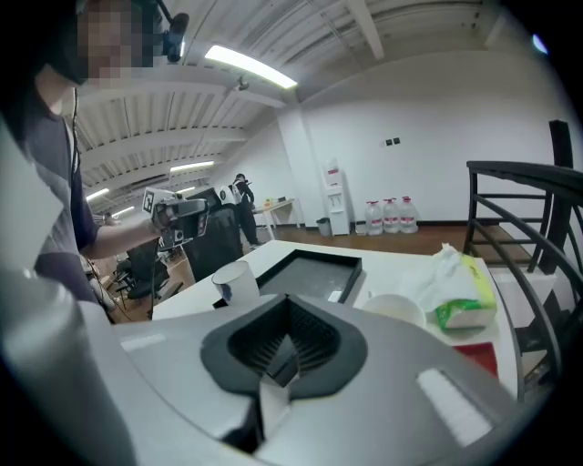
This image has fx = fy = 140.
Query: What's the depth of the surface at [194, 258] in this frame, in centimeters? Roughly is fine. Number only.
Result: 89
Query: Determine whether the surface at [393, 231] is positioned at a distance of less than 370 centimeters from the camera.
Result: Yes.
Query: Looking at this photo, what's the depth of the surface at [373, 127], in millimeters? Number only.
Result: 1695
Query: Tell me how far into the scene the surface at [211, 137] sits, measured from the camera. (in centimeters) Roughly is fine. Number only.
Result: 271
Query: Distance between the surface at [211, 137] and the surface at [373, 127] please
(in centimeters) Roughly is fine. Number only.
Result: 341
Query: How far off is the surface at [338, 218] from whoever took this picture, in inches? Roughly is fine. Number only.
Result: 90
